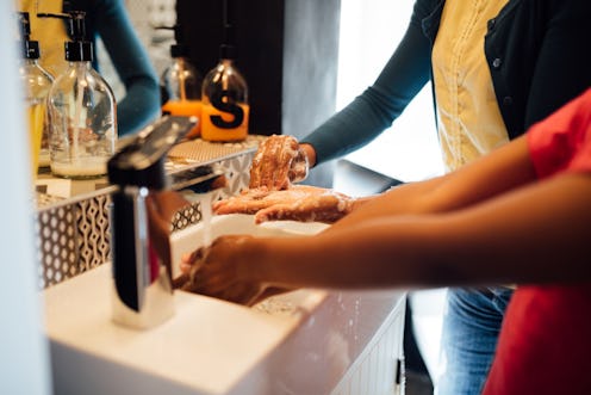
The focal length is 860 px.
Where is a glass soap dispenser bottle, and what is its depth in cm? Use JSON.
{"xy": [80, 110], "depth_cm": 106.6}
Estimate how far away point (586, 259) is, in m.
0.680
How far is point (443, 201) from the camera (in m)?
0.804
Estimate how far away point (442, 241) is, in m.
0.700
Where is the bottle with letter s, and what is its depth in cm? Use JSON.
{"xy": [224, 100], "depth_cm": 131.7}
